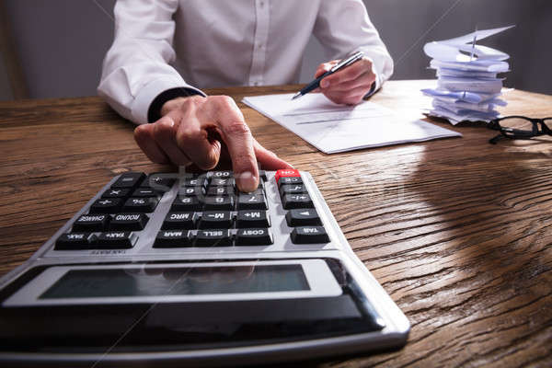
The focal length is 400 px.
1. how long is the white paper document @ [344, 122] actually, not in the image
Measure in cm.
27.7
